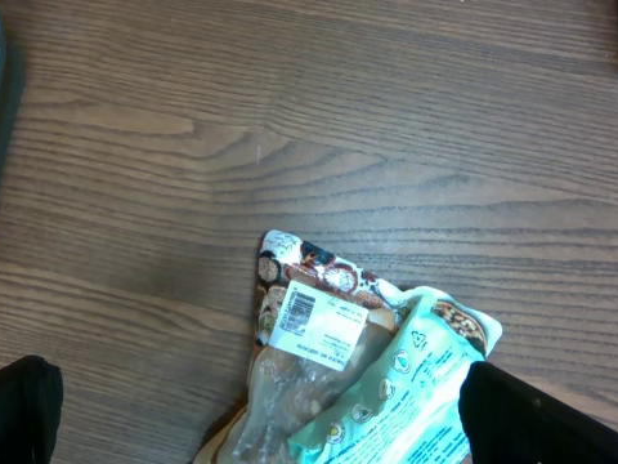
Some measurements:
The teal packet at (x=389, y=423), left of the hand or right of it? Right
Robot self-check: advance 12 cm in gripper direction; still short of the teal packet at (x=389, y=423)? No
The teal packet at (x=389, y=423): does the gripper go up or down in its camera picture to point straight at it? Down
